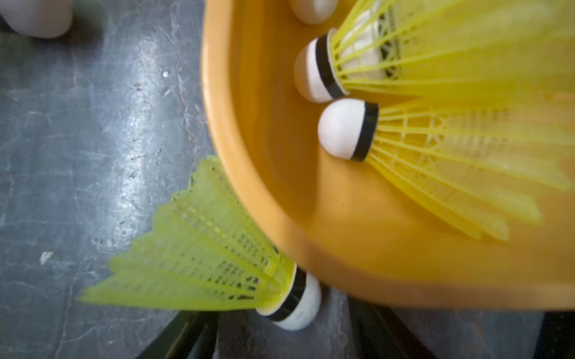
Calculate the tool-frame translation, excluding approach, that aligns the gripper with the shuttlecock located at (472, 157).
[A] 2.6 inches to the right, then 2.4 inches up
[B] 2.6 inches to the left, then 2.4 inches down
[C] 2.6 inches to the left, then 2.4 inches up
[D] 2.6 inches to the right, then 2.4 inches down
A
